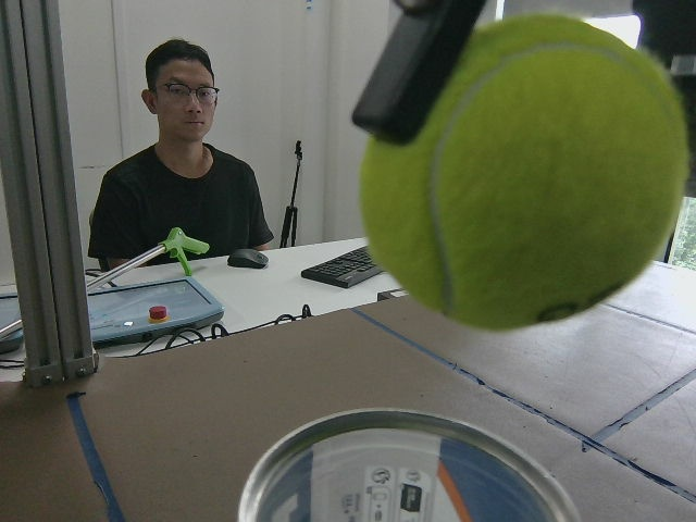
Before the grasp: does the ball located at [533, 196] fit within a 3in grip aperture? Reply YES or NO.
NO.
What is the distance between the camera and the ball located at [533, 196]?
Estimated at 15.6cm.
